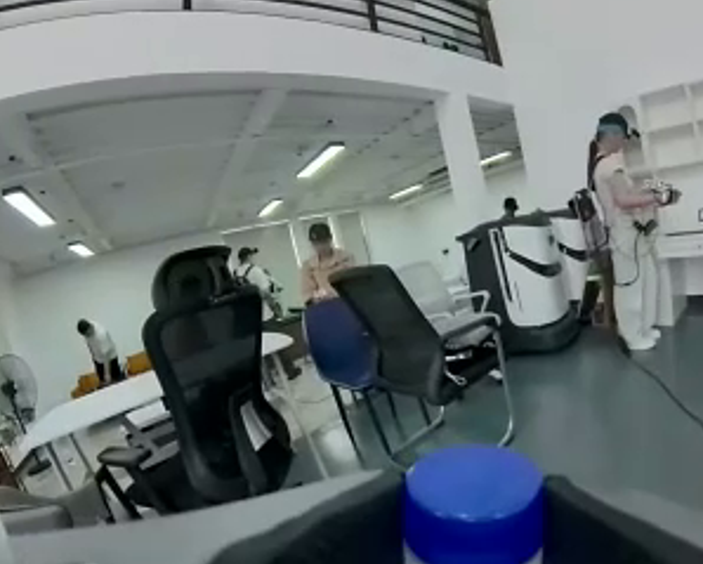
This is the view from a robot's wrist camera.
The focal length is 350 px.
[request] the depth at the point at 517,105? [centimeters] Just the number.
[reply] 338.9
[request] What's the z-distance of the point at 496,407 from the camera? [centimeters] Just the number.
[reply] 188.6
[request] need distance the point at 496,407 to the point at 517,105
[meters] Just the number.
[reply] 3.243
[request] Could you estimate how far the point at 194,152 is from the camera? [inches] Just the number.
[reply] 155.6
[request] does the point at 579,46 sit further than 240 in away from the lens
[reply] no
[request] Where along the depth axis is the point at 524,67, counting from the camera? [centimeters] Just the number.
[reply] 320.1
